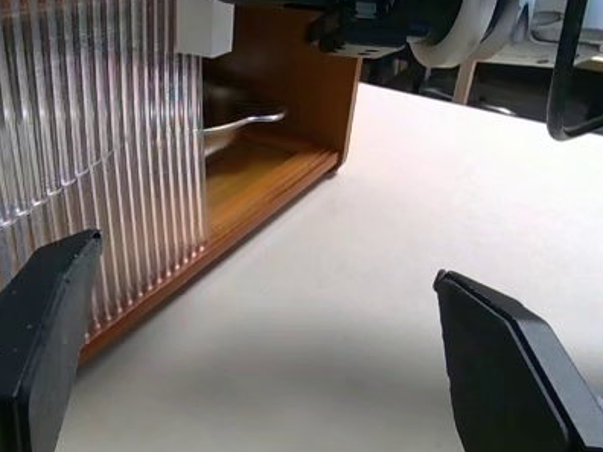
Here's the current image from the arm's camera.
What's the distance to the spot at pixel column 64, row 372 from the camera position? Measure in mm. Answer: 81 millimeters
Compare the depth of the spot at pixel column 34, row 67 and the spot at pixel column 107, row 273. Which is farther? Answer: The spot at pixel column 107, row 273
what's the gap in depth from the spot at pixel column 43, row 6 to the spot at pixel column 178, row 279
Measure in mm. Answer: 130 millimeters
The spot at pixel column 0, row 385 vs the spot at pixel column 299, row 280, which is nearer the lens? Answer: The spot at pixel column 0, row 385
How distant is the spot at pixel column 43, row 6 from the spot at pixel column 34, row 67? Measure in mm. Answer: 21 millimeters
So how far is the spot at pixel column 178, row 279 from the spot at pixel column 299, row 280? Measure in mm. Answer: 78 millimeters
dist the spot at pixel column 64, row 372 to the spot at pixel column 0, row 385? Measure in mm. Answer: 18 millimeters
